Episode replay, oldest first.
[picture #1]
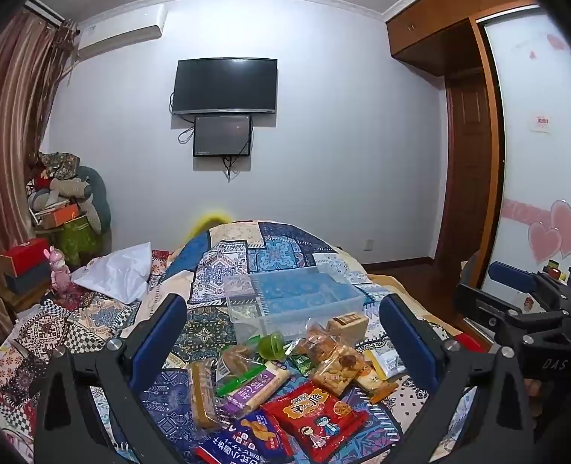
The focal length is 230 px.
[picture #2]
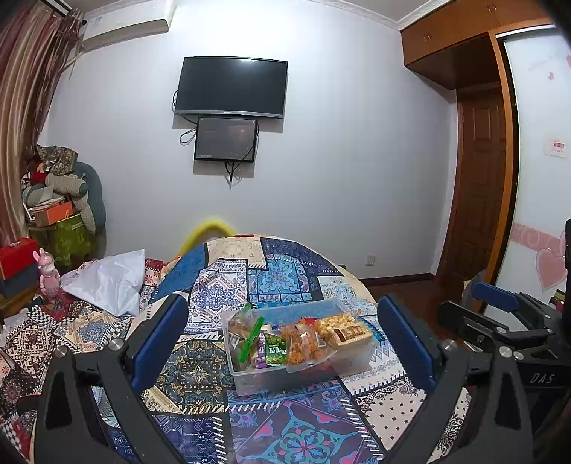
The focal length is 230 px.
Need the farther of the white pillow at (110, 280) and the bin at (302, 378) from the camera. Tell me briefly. The white pillow.
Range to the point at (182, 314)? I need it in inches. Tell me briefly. Around 4.0 in.
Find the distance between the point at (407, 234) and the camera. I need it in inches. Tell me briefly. Looks like 74.6 in.
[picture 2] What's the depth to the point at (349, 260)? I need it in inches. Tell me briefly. Around 72.9 in.
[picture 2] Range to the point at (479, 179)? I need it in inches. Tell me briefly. 56.9 in or so.
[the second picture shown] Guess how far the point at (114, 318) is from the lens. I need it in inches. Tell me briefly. About 24.0 in from the camera.
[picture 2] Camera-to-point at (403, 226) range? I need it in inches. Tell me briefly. Roughly 73.3 in from the viewpoint.
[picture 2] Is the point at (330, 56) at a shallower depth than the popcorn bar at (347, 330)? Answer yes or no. No
